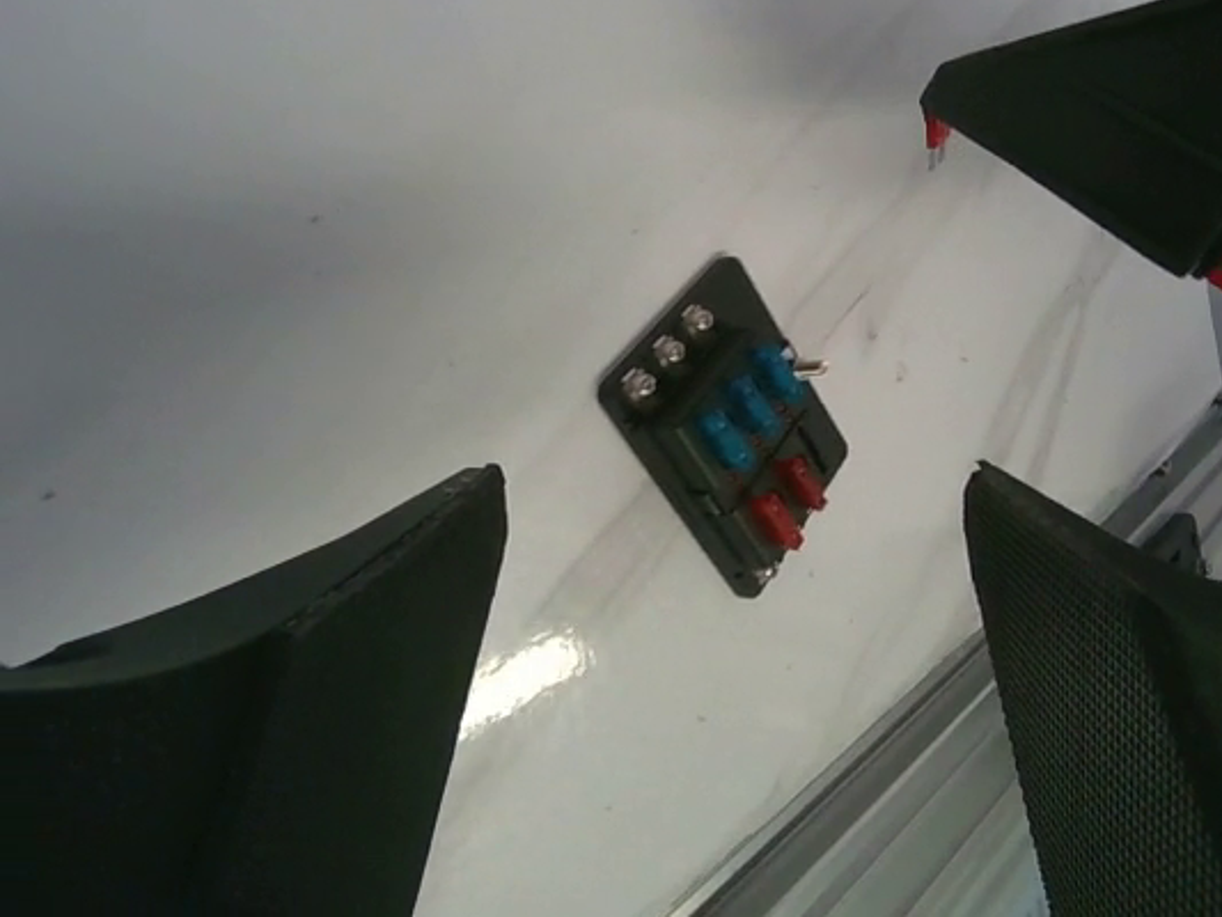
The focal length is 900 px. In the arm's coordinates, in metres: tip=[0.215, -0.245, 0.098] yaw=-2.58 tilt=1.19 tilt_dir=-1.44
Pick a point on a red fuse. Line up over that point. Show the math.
Red fuse: pixel (776, 526)
Where the gripper would land: (435, 482)
Offset right in the image ≈ 0.091 m
Offset up in the image ≈ -0.013 m
Image right, in the arm's axes = (cos(yaw), sin(yaw)) = (cos(-2.58), sin(-2.58)) = (-0.846, -0.533)
Image up, in the arm's axes = (-sin(yaw), cos(yaw)) = (0.533, -0.846)
Move = offset right · image right + offset up · image up = 0.091 · (-0.846, -0.533) + (-0.013) · (0.533, -0.846) = (-0.084, -0.038) m
Goal = tip + move = (0.215, -0.245) + (-0.084, -0.038) = (0.131, -0.283) m
Distance to move = √((-0.084)² + (-0.038)²) = 0.092 m
Lined up before moving (within 0.02 m)? 0.092 ≥ 0.02, so no
